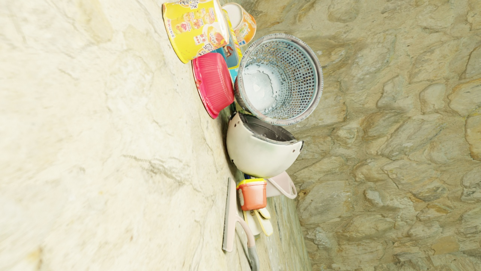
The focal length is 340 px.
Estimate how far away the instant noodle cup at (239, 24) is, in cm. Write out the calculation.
Edges: (229, 2), (247, 43)
True span ≈ 17.4 cm
Apparent span = √((247 - 229)² + (43 - 2)²) = 45 px
Distance = focal length × true span / apparent span = 340 × 17.4 / 45 = 131.5 cm
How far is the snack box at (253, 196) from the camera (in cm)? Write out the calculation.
Edges: (251, 178), (251, 210)
True span ≈ 8.6 cm
Apparent span = 210 - 178 = 32 px
Distance = focal length × true span / apparent span = 340 × 8.6 / 32 = 91.4 cm
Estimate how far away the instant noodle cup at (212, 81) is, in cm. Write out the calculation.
Edges: (197, 57), (216, 117)
True span ≈ 16.7 cm
Apparent span = √((216 - 197)² + (117 - 57)²) = 63 px
Distance = focal length × true span / apparent span = 340 × 16.7 / 63 = 90.1 cm
